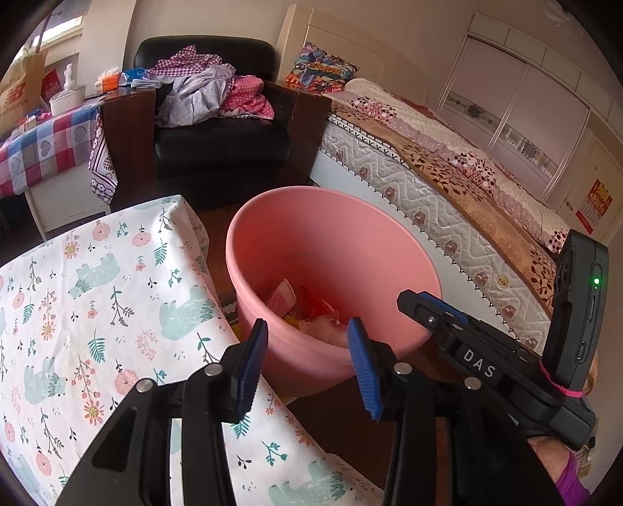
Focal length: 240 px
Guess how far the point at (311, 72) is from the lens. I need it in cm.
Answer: Approx. 109.5 centimeters.
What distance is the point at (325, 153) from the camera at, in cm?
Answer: Approx. 105.8 centimeters.
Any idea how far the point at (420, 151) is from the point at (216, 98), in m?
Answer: Approx. 0.845 meters.
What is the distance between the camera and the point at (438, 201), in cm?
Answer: Approx. 70.9 centimeters.
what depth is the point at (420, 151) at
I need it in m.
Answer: Approx. 0.820 meters.
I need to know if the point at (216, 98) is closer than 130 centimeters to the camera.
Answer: Yes.
